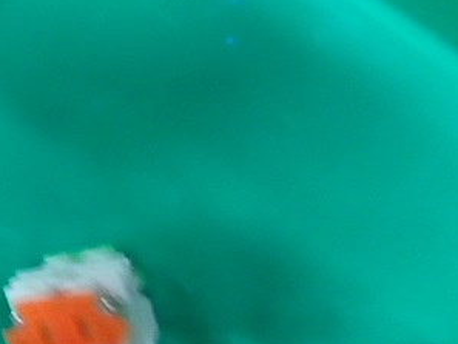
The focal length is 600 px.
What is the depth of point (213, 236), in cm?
18.3
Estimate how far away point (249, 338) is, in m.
0.194
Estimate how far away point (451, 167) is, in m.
0.166
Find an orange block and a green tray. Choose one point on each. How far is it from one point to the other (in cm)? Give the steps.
Orange block: at (65, 323), depth: about 16.8 cm
Green tray: at (227, 45), depth: about 16.3 cm
Difference in the image plane: about 8.9 cm
Depth difference = 16.8 - 16.3 = 0.5 cm
Distance = sqrt(difference in the image plane^2 + depth difference^2) = sqrt(8.9^2 + 0.5^2) = 8.9 cm
